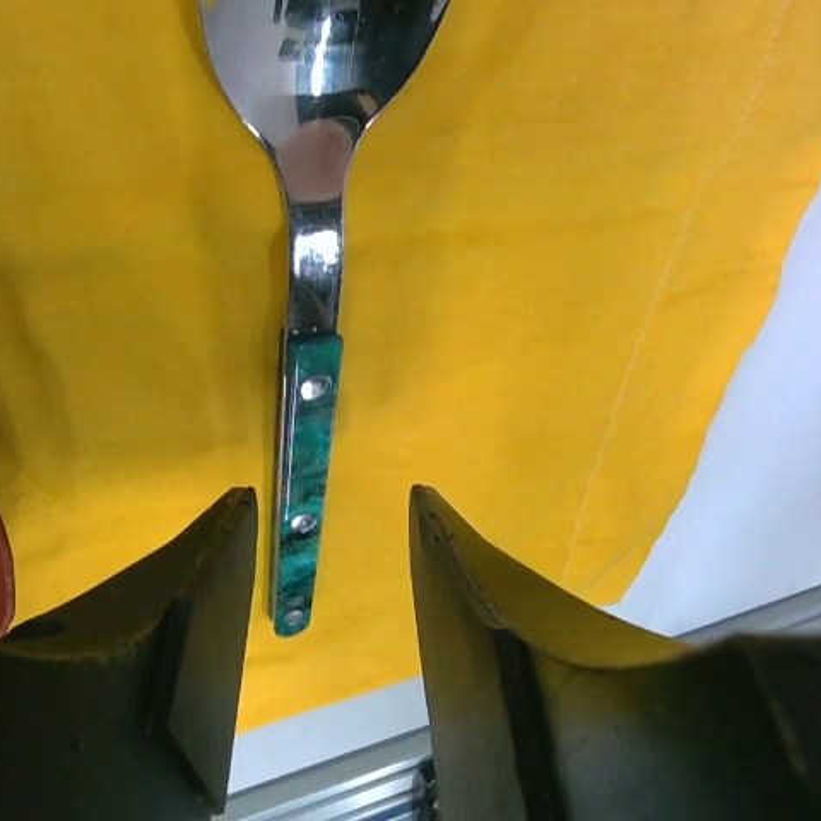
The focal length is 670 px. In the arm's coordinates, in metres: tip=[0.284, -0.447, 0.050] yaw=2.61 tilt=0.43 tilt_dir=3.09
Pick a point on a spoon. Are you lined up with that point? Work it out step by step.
Spoon: at (313, 342)
Spot straight below the gripper: (303, 450)
Error right in the picture: about 0.003 m
Error up in the picture: about 0.031 m
Picture right, in the arm's axes = (cos(yaw), sin(yaw)) = (cos(2.61), sin(2.61)) = (-0.862, 0.507)
Picture up, in the arm's axes = (-sin(yaw), cos(yaw)) = (-0.507, -0.862)
Move = error right * picture right + error up * picture up = 0.003 * (-0.862, 0.507) + 0.031 * (-0.507, -0.862) = (-0.018, -0.025) m
New position = tip + move = (0.284, -0.447) + (-0.018, -0.025) = (0.266, -0.472) m
Distance to move = sqrt((-0.018)^2 + (-0.025)^2) = 0.031 m
Lined up (within 0.02 m)? 0.031 >= 0.02, so no
